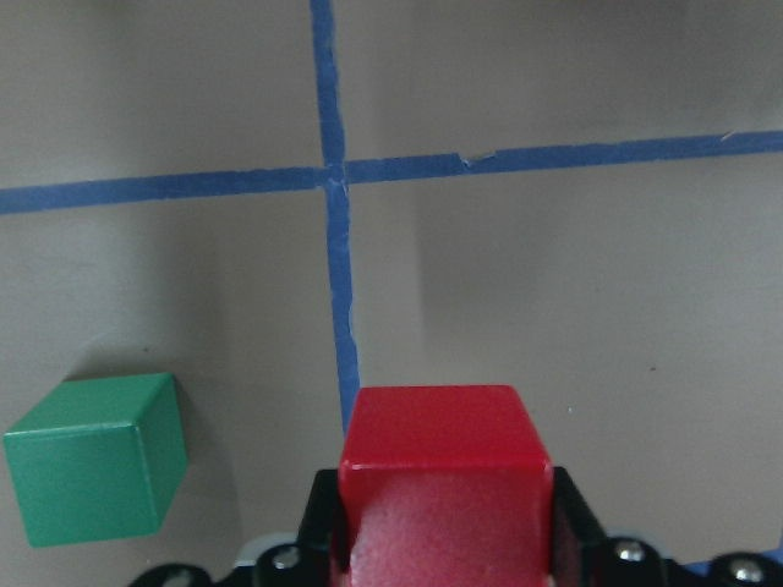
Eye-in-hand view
What is the projected distance from the fingertips to the green block at (96, 457) along the approach direction? Answer: 4.8 cm
Determine how far the end effector tips are from the red block at (447, 467). Answer: 3.0 cm
Would you need to slide right to line up with the green block at (96, 457)? Write 1 for yes and 0 for no. Answer: 0
